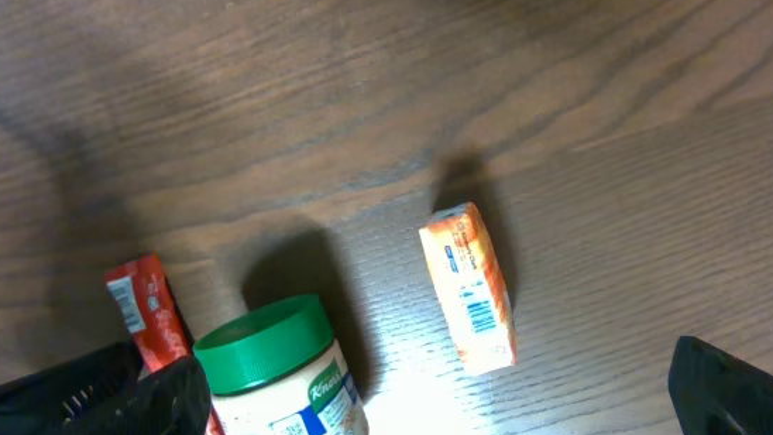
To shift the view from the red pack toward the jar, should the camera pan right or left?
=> Right
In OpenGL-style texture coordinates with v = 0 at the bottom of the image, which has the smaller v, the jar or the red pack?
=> The jar
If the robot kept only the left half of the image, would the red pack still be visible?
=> Yes
